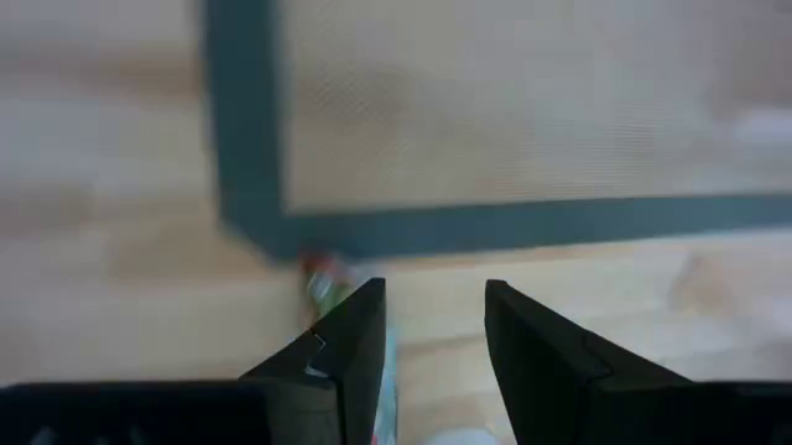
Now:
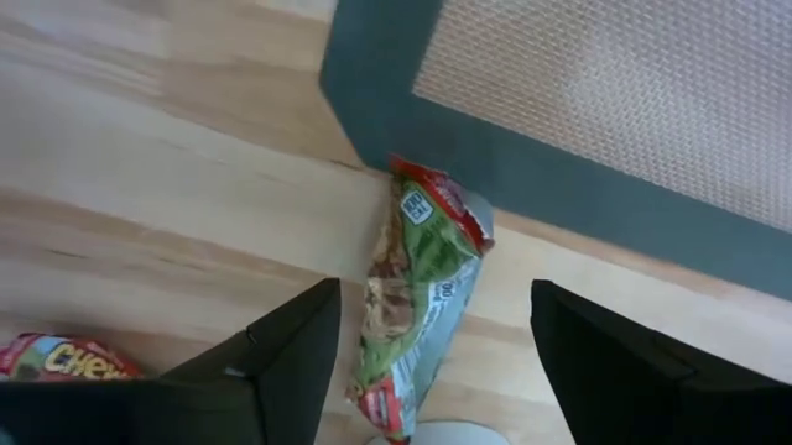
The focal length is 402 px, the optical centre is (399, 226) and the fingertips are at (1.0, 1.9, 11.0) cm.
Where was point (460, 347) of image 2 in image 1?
[416, 369]
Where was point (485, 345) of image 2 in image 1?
[440, 358]
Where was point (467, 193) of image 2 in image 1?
[355, 263]
